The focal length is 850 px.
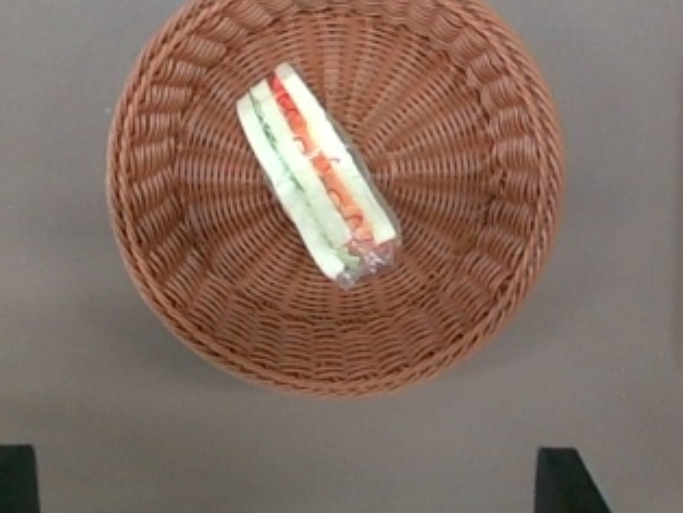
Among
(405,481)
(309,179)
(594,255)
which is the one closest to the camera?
(309,179)

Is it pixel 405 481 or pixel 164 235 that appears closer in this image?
pixel 164 235

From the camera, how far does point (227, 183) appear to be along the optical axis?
58.1 cm

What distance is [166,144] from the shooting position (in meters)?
0.564

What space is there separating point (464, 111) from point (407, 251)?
0.345 feet

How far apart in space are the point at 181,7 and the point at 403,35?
5.82 inches

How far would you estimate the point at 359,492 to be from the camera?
658mm

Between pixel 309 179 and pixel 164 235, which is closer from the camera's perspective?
pixel 309 179

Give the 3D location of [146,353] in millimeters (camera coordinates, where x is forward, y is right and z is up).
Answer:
(626, -142, -70)

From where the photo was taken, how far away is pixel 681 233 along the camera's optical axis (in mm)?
609

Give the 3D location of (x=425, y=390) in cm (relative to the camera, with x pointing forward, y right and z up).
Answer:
(63.7, 6.2, -9.8)

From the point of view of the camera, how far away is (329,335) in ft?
1.974

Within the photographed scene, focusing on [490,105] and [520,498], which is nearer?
[490,105]

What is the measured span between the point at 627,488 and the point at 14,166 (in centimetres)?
51.5

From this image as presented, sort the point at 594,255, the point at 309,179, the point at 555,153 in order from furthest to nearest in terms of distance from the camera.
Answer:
1. the point at 594,255
2. the point at 555,153
3. the point at 309,179

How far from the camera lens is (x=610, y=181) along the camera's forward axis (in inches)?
23.53

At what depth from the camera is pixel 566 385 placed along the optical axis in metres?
0.639

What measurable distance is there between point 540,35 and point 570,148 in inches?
3.26

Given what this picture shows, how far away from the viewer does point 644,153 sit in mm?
593

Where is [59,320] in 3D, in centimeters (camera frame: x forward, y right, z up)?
(61.8, -20.4, -4.5)

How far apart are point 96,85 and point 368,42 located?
0.189 m

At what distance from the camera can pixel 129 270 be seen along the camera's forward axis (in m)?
0.556

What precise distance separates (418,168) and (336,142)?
0.094m
